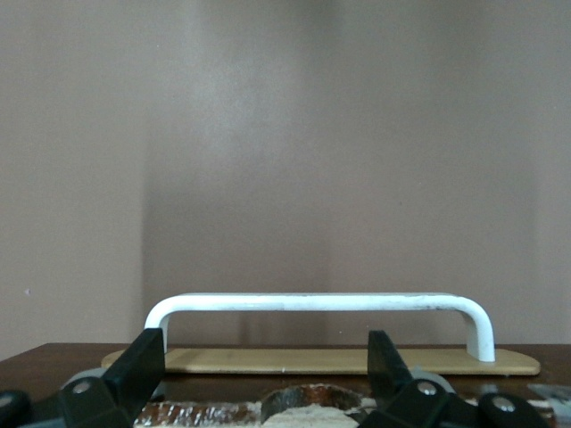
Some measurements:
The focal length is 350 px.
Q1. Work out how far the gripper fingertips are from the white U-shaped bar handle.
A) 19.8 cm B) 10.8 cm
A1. B

